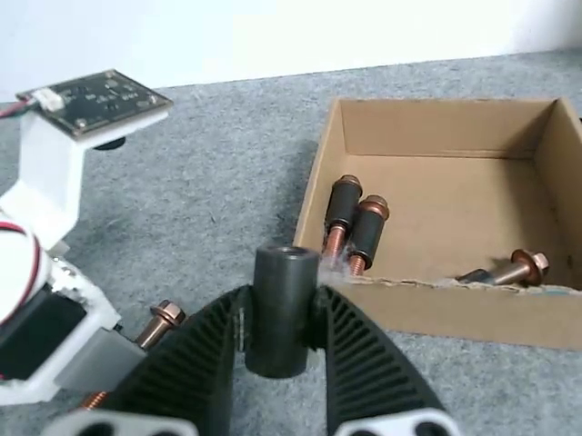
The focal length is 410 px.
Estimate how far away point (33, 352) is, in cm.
14.1
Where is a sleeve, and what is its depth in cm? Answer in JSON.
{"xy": [277, 273], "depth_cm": 11.8}
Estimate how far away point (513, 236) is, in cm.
24.9
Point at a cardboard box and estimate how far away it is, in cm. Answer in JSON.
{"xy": [436, 313], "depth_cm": 19.3}
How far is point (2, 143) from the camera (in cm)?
39.3
